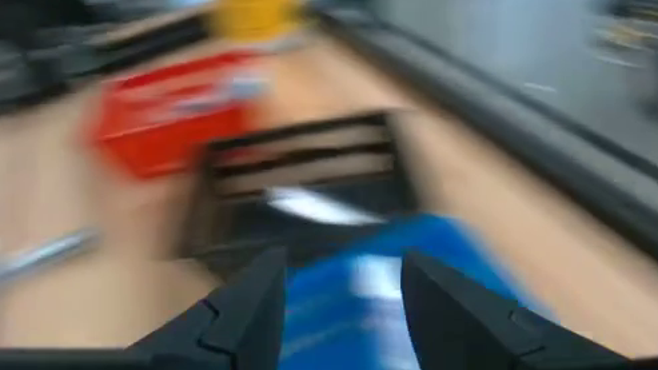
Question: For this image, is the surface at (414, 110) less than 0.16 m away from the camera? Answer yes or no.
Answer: No

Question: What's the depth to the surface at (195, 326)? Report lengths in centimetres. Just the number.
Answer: 6.4

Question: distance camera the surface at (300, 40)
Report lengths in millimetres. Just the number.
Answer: 553

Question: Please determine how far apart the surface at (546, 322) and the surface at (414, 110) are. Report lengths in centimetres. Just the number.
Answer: 34.4

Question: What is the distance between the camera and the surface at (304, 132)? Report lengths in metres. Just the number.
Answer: 0.321

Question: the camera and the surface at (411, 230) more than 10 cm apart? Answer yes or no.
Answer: Yes

